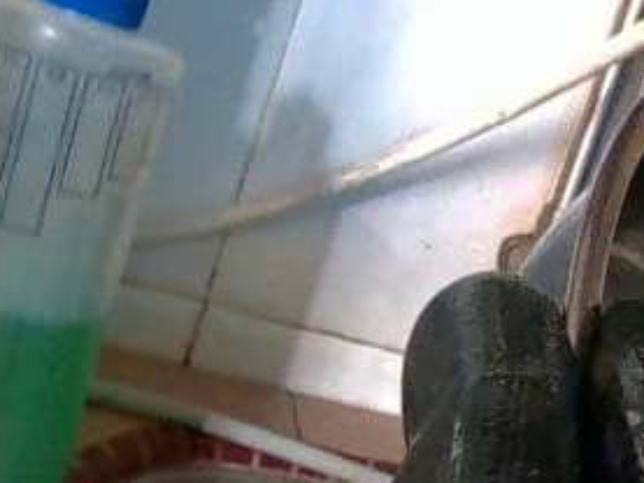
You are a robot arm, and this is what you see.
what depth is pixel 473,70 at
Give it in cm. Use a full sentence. The estimated depth of pixel 473,70 from the camera is 50 centimeters.
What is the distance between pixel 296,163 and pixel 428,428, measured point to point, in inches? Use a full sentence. The estimated distance from pixel 428,428 to pixel 296,163 is 17 inches.
